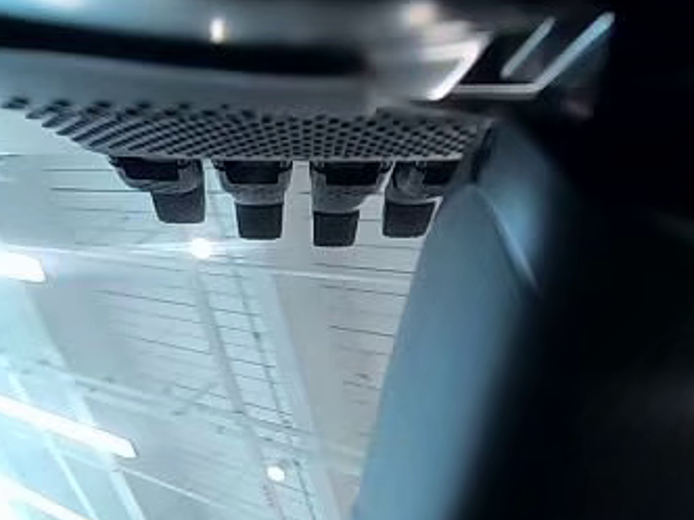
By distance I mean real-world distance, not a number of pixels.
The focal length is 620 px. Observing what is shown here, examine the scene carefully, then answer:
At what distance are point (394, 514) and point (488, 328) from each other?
0.02 m

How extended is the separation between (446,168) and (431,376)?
0.07m

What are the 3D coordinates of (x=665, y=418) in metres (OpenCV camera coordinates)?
(0.022, 0.011, 0.044)

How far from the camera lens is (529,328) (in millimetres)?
44

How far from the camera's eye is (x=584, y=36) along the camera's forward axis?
52 millimetres

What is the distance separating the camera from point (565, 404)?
0.04 meters

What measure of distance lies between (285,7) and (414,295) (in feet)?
0.09

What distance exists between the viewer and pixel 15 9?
0.153 ft

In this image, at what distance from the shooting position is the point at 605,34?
0.164 feet

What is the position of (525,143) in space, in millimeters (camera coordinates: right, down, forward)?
(13, -8, 47)

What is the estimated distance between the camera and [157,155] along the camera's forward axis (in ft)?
0.27

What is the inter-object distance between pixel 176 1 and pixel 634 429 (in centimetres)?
4.5

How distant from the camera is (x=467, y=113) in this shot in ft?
0.22

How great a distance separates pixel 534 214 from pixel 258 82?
2.5 cm

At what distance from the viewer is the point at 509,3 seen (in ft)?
0.16

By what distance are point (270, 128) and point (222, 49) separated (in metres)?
0.02

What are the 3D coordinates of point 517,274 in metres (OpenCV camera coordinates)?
(0.012, 0.001, 0.045)

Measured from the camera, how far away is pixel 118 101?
6.0cm
